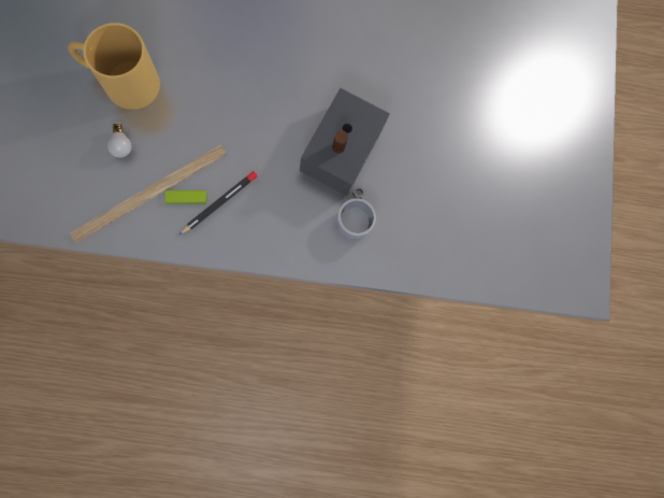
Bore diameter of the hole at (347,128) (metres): 0.014 meters
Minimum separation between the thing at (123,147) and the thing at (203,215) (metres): 0.129 meters
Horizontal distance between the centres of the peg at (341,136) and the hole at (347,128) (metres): 0.030 meters
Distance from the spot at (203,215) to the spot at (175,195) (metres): 0.050 meters
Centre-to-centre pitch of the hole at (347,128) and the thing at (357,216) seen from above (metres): 0.120 meters
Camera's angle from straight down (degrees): 11°
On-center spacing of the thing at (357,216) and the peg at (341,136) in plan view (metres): 0.096 meters
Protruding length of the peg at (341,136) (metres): 0.039 meters
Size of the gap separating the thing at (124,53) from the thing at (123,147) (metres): 0.030 meters
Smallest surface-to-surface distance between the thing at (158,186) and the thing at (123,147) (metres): 0.053 meters
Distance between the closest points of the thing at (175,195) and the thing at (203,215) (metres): 0.006 meters
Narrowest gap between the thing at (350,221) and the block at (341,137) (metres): 0.014 meters
